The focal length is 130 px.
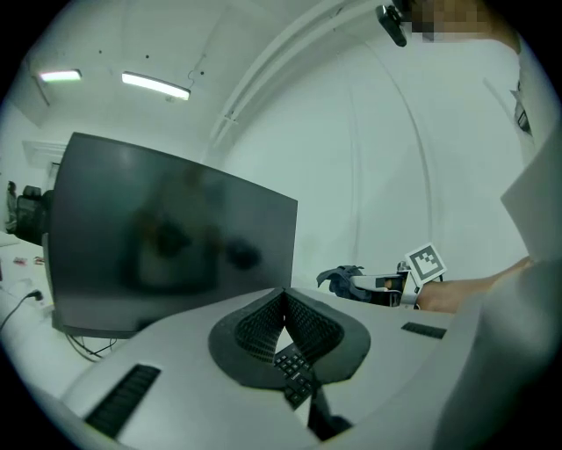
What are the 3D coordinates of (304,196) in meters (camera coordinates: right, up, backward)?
(0.139, 0.177, -0.807)

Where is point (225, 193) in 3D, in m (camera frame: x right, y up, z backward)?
(-0.126, 0.069, -0.278)

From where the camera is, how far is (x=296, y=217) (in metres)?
0.456

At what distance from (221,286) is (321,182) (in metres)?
0.688

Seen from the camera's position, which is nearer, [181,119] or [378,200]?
[378,200]

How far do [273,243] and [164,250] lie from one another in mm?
269

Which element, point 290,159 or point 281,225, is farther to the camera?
point 290,159

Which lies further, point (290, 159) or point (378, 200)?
point (290, 159)

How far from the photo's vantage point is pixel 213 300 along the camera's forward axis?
0.838 ft

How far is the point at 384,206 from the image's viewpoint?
454 millimetres

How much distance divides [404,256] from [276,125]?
1591 millimetres

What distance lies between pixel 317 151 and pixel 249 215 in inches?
27.58

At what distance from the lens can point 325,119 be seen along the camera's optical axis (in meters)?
0.746

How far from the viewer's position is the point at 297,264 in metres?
0.758

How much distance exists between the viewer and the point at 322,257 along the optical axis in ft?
2.093

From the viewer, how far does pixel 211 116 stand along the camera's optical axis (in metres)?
2.048

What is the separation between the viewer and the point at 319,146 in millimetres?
765
